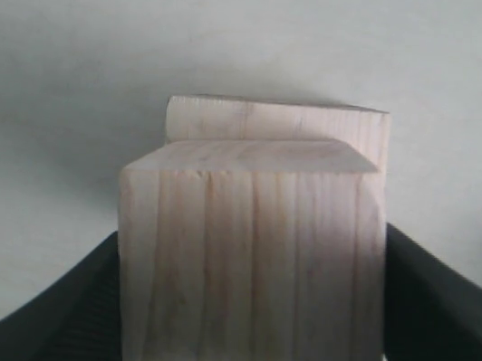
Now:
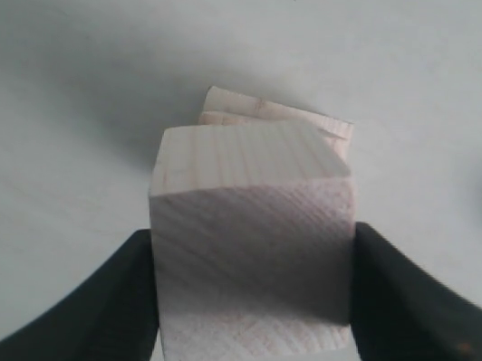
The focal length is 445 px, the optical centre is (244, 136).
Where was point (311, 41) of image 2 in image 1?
[302, 7]
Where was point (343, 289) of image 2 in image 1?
moved
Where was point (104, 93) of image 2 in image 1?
[50, 125]
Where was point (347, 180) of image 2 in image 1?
moved
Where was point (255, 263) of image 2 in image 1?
moved
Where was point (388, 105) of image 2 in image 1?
[419, 73]
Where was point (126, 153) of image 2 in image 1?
[93, 196]
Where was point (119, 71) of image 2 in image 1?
[62, 93]
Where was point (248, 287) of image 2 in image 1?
moved
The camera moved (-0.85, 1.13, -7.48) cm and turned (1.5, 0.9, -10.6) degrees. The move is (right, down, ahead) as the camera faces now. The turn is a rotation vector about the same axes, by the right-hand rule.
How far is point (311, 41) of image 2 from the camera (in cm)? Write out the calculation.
In image 1: (302, 7)
Lens distortion: small
With the camera's turn undone = (302, 7) rotated by (-1.5, -0.9, 10.6) degrees = (316, 32)
Disparity in y = 32 - 41 = -9 px, too small to triangulate
Depth ~ 30.8 cm
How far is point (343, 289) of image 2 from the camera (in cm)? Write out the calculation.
In image 1: it moved, so can't triangulate
Depth ~ 11.2 cm
